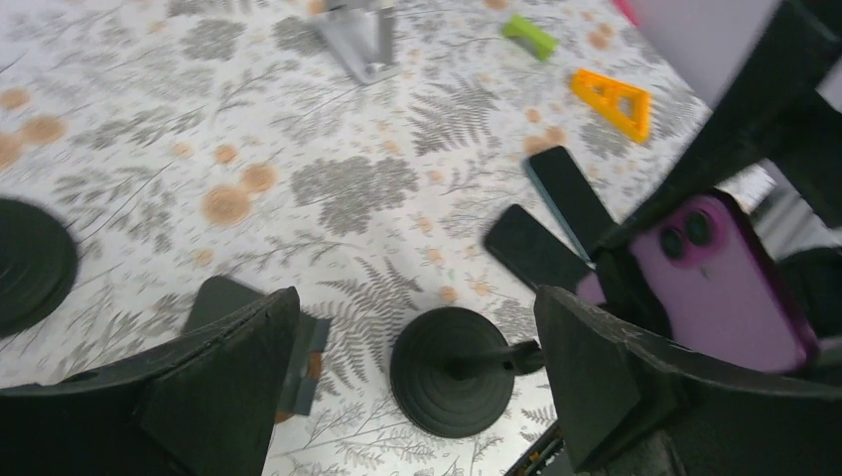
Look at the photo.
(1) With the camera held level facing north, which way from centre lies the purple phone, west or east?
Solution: east
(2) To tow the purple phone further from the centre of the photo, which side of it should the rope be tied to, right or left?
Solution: right
